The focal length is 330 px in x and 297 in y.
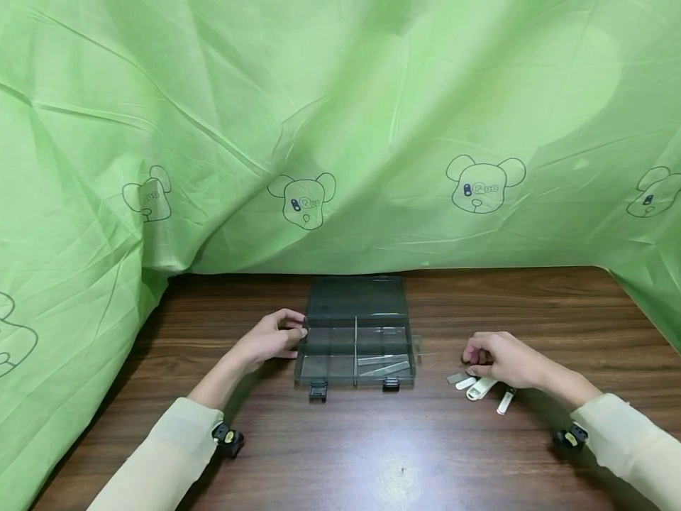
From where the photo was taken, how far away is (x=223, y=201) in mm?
533

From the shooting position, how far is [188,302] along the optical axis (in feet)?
2.366

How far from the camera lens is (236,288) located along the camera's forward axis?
2.526 ft

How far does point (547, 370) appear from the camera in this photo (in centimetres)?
42.8

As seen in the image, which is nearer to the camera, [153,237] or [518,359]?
[518,359]

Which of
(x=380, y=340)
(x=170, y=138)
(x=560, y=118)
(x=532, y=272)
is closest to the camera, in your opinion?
(x=560, y=118)

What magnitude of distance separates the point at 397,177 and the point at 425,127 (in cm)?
9.0

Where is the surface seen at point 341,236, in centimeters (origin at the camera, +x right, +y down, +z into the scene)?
(0.3, -3.9, 61.8)

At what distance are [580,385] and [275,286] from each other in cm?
60.5

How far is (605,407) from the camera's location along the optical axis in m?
0.366

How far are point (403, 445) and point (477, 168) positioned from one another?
0.479 meters

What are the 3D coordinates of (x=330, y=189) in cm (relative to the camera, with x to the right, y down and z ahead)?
(-1.5, -11.8, 53.2)

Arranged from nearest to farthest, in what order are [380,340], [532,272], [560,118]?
1. [560,118]
2. [380,340]
3. [532,272]

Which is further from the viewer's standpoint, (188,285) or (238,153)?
(188,285)

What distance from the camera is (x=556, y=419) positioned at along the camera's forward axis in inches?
18.63

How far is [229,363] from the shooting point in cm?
46.9

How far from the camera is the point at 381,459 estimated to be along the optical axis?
18.16 inches

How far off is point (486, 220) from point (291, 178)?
1.150 ft

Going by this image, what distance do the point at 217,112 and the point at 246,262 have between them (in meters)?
0.330

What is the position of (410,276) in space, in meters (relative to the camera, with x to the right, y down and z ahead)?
(0.162, 0.053, 0.746)

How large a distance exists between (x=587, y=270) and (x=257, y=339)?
73.0 centimetres

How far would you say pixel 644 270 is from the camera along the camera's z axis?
620 mm

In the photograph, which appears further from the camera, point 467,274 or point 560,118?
point 467,274
